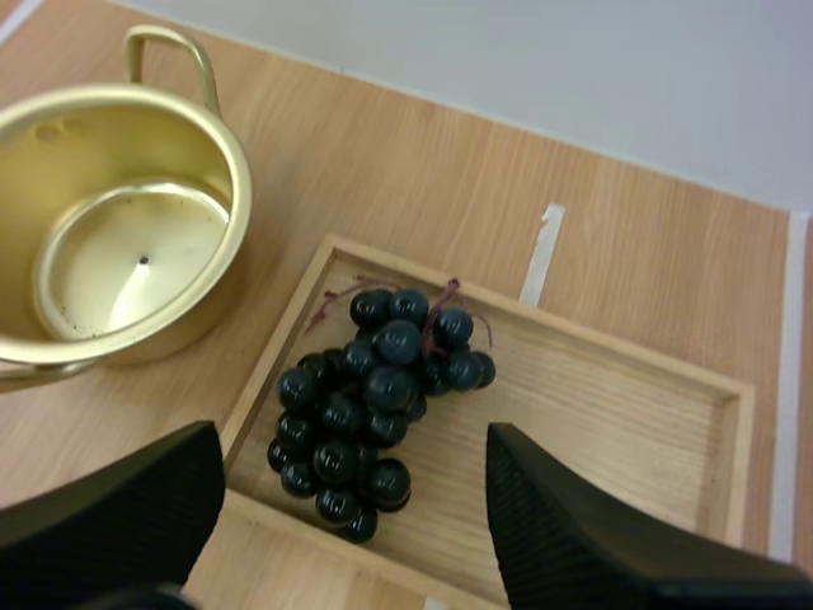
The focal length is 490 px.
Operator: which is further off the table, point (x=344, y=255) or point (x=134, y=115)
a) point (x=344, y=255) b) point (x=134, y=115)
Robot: b
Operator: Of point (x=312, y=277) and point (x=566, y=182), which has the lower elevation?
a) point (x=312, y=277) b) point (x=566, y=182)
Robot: b
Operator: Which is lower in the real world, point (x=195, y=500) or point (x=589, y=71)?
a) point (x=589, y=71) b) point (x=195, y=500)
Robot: a
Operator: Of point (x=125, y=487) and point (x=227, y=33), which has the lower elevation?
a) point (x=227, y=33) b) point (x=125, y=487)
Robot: a
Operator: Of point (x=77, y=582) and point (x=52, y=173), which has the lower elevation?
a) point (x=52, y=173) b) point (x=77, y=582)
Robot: a
